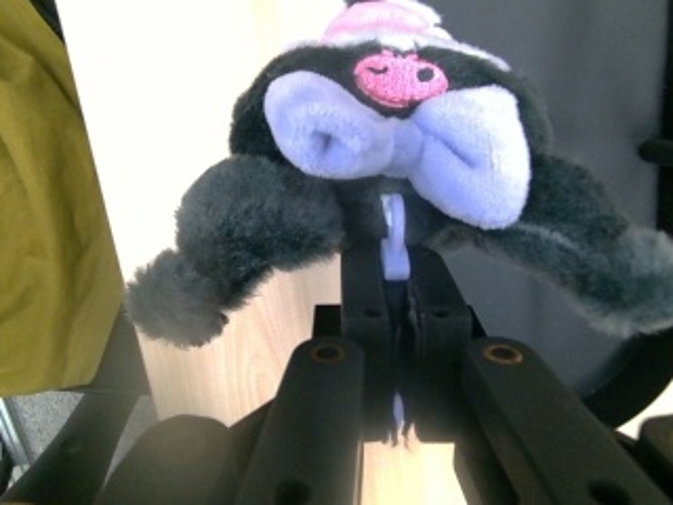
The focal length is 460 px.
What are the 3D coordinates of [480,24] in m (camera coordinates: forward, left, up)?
(0.206, -0.066, 0.104)

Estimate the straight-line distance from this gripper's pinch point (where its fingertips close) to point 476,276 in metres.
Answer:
0.145

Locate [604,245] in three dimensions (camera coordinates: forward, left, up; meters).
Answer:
(0.077, -0.046, 0.001)

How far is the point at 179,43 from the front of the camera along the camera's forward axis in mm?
222

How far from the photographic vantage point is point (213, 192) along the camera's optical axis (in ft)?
0.280

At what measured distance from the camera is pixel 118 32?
0.224 metres

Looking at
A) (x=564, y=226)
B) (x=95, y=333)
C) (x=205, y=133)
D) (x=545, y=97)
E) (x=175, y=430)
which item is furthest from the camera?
(x=95, y=333)

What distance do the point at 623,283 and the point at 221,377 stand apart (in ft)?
0.812

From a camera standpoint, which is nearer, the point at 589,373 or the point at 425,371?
the point at 425,371

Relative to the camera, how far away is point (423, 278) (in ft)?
0.305

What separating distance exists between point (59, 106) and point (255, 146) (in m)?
0.266

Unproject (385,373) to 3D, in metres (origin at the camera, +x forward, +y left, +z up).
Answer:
(0.079, -0.009, -0.021)

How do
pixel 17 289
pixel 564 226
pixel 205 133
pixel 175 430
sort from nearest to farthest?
pixel 175 430
pixel 564 226
pixel 205 133
pixel 17 289

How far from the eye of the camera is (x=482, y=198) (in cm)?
7.3

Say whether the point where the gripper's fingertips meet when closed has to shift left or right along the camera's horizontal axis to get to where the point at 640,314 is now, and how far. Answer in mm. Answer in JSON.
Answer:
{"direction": "right", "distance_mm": 41}

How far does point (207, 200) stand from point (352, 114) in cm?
3.2

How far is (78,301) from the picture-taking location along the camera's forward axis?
33.0cm

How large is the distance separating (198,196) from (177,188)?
0.567 feet

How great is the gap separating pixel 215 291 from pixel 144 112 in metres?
0.184

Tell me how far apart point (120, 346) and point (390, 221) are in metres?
0.323

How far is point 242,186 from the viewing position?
0.280 ft

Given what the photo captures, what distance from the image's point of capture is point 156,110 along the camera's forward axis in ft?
0.768

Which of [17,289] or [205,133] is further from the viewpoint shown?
[17,289]

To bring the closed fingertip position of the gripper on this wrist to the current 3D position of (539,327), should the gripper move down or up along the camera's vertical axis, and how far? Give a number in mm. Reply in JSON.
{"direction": "down", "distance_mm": 32}

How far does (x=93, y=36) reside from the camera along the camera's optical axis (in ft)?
0.742

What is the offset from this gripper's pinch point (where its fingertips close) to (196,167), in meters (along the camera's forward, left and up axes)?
(0.129, 0.085, 0.053)
